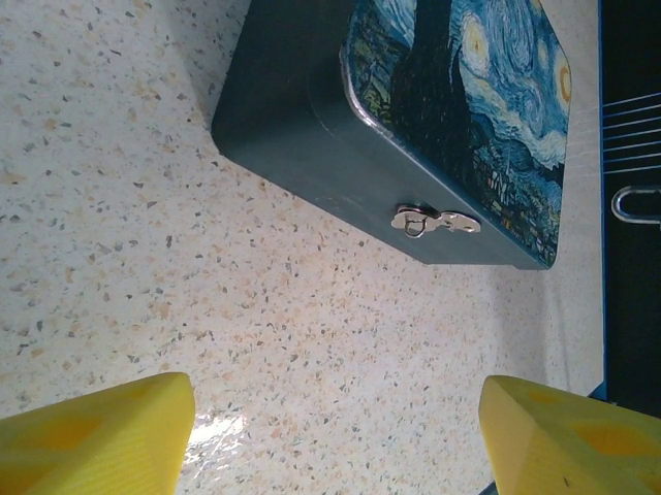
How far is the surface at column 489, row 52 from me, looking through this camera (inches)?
6.3 in.
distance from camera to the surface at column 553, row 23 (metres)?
0.452 m.
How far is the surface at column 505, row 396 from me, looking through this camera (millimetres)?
81 mm.
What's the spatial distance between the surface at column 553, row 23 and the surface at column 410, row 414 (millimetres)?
460 mm.
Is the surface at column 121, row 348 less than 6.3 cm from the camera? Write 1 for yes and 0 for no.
0
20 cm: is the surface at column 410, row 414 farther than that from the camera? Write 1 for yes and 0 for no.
1
